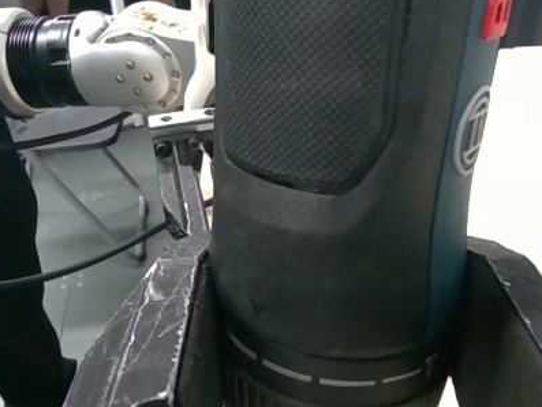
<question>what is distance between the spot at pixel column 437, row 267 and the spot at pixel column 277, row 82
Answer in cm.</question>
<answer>roughly 3.2cm</answer>
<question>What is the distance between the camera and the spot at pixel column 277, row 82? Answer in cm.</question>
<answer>Somewhere near 6.2cm.</answer>
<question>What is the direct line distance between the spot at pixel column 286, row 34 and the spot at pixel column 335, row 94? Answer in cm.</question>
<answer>The distance is about 0.9cm.</answer>
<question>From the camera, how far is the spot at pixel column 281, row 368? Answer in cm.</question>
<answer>Roughly 7.4cm.</answer>
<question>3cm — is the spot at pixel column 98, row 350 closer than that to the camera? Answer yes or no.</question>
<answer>no</answer>
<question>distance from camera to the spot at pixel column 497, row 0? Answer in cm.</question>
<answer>Approximately 6.0cm.</answer>
